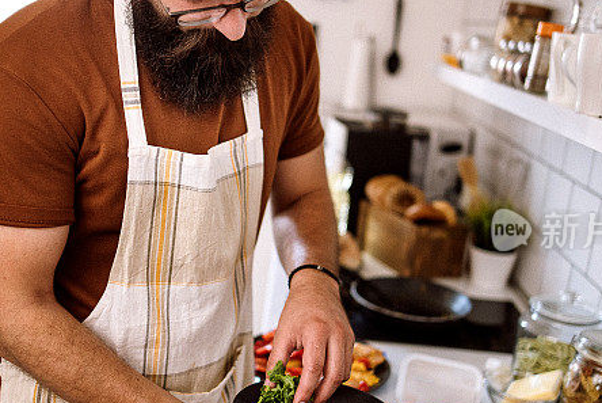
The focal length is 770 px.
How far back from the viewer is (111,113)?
1.04 m

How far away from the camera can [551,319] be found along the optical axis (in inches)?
60.0

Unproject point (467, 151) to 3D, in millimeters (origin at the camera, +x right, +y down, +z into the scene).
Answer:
(583, -175, 2767)

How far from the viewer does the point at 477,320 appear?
1.90 meters

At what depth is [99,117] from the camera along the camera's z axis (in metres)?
1.04

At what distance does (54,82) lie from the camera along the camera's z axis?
100cm

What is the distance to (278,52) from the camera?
1.33 metres

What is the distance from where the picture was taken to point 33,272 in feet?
3.26

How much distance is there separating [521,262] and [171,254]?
4.38 feet

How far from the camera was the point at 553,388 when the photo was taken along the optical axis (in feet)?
4.61

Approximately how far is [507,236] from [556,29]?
785 millimetres

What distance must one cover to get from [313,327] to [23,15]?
0.62m

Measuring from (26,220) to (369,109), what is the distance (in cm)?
218

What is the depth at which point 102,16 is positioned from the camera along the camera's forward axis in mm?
1083

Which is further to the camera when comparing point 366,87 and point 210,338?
point 366,87

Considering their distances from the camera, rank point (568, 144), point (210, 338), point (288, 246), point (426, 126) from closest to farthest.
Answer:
point (210, 338) < point (288, 246) < point (568, 144) < point (426, 126)

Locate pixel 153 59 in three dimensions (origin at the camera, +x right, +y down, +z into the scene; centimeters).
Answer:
(-21, -20, 108)

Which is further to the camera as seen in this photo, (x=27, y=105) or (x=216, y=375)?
(x=216, y=375)

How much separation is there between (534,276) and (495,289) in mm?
142

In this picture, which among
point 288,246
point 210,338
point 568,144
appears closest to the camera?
point 210,338

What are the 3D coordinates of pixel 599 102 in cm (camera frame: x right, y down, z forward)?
(43, -14, 115)

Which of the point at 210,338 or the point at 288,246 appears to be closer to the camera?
the point at 210,338

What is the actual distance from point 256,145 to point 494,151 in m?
1.44
